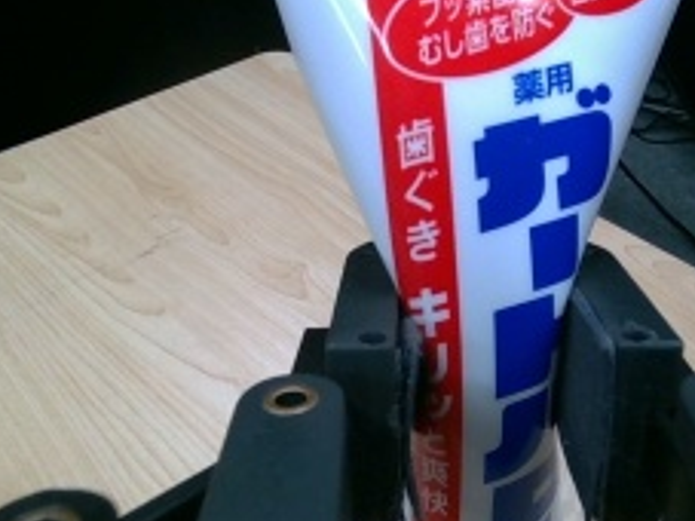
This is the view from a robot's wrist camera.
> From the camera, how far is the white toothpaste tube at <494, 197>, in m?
0.075 meters
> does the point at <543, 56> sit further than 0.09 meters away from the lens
nope
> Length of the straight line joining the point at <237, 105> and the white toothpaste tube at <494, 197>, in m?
0.478 meters
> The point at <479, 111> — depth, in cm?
7.0 centimeters
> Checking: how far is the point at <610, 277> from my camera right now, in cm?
8.3 centimeters
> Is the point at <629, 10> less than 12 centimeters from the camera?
yep
